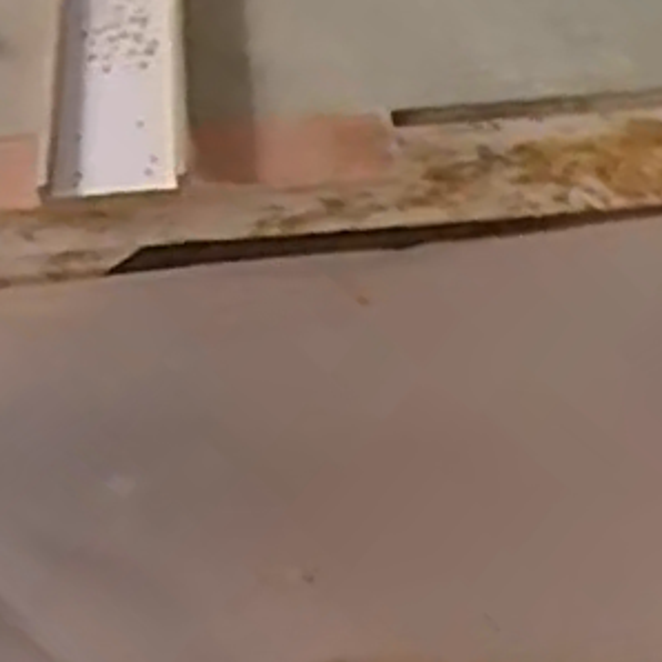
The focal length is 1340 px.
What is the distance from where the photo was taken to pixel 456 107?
1.083m

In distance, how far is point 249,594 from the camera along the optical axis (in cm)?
144.9

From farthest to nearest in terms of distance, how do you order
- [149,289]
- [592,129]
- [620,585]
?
1. [620,585]
2. [149,289]
3. [592,129]

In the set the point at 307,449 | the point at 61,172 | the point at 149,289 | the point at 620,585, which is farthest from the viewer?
the point at 620,585

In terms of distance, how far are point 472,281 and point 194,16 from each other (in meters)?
0.371

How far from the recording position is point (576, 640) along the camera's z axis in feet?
4.997

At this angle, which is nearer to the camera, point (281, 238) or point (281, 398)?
point (281, 238)

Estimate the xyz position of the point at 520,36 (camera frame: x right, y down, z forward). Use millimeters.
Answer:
(169, -262, 1180)

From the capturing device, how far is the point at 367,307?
1.289 meters

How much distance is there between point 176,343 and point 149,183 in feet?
1.077

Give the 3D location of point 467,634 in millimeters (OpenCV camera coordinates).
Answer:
(153, 338, 1512)

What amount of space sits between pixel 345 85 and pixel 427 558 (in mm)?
590

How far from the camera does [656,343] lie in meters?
1.396

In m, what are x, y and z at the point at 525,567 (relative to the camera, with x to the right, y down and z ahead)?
(0.215, 0.261, 1.492)

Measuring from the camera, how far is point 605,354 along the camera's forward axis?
4.571 ft

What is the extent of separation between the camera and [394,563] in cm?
146.6

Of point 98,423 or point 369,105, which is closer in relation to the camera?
point 369,105

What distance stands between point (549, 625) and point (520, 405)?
28.0 centimetres

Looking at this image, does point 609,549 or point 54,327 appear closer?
point 54,327

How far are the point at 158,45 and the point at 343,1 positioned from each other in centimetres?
18.4

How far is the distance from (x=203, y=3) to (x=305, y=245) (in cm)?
23.2

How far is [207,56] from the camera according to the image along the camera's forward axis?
111.7 centimetres

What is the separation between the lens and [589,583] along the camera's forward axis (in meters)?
1.507
